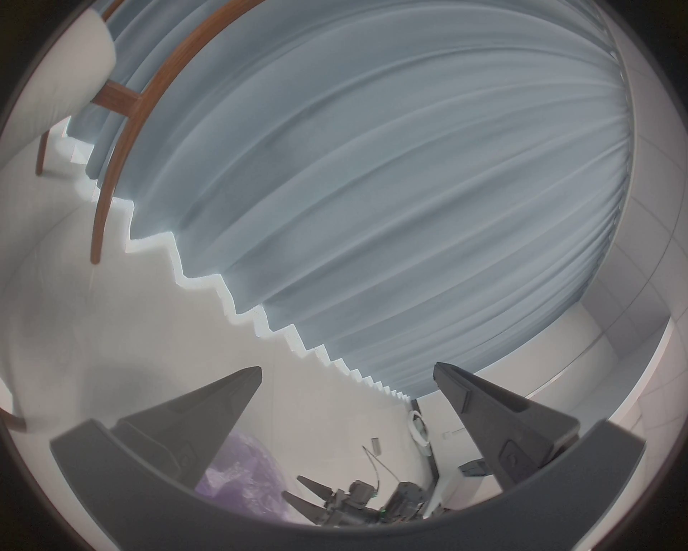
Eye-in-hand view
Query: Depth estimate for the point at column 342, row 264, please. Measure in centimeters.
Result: I'd estimate 58 centimeters.
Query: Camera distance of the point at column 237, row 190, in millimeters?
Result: Roughly 365 millimeters.
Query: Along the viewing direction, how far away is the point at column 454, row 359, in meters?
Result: Estimated at 1.26 meters.
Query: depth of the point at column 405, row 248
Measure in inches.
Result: 21 inches from the camera.
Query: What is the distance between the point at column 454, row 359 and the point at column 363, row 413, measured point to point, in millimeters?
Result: roughly 829 millimeters
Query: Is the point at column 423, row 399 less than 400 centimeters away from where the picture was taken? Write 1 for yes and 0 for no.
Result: 1
